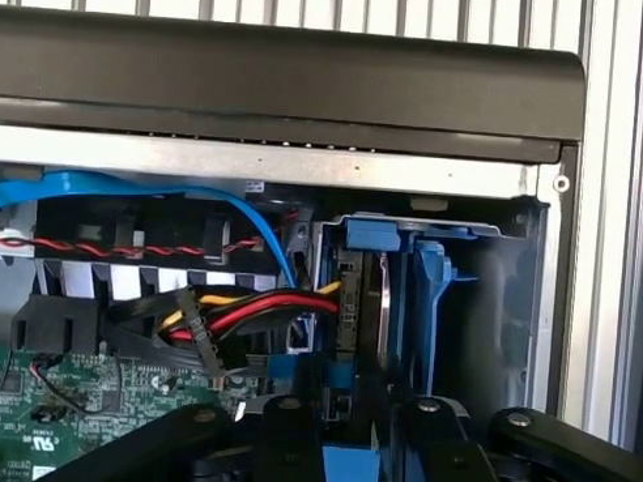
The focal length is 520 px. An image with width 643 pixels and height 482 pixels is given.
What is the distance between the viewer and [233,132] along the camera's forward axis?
5.91 inches

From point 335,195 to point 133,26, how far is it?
0.266 ft

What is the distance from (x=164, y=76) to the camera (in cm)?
14.7

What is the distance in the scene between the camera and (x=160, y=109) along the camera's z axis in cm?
14.8

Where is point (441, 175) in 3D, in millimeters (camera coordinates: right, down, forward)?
(36, -20, 154)

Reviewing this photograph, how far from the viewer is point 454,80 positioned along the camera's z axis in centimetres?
15.2

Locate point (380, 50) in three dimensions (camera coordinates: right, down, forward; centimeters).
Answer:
(1.8, -5.7, 15.2)

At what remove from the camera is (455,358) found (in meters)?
0.222

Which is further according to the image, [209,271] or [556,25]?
[556,25]

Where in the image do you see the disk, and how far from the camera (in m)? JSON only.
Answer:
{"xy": [363, 298], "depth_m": 0.173}

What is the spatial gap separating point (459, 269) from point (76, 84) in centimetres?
15.0

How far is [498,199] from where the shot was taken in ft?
0.521

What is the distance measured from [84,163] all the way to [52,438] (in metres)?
0.226

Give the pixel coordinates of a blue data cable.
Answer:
[152, 188]

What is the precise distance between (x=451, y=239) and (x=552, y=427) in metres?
0.108

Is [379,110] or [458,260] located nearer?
[379,110]

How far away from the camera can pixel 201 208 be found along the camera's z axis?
0.711 feet

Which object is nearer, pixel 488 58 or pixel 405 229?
pixel 488 58

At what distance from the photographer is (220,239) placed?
21.2cm
